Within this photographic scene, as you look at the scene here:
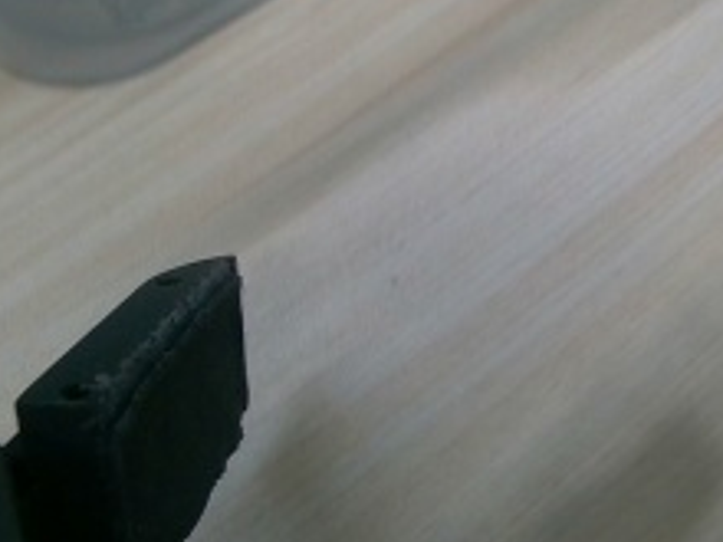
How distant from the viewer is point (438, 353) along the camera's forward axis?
0.120 m

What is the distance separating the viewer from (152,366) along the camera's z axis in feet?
0.244

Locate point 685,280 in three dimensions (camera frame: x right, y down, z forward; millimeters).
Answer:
(57, 2, 119)

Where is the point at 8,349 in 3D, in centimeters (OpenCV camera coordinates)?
(-6.0, 1.3, 13.1)

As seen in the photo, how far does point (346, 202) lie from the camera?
0.438ft

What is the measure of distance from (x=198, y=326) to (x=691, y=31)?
0.384 feet

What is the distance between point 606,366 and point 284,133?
0.075 m

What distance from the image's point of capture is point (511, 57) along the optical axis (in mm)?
142

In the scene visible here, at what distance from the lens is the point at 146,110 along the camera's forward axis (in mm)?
147

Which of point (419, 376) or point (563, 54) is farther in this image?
point (563, 54)

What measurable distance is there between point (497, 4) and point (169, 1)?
0.220ft

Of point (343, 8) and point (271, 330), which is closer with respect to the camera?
point (271, 330)

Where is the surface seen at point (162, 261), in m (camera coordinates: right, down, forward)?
(-0.035, -0.002, 0.133)

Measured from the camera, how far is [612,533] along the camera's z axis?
0.347 feet

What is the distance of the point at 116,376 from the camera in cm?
7.0

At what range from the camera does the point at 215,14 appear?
15.5cm

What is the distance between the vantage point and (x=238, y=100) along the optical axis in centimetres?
14.5

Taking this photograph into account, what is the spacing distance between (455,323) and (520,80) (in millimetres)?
53

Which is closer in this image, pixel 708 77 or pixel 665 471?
pixel 665 471

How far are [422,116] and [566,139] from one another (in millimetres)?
28

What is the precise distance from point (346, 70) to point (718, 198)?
0.251 ft
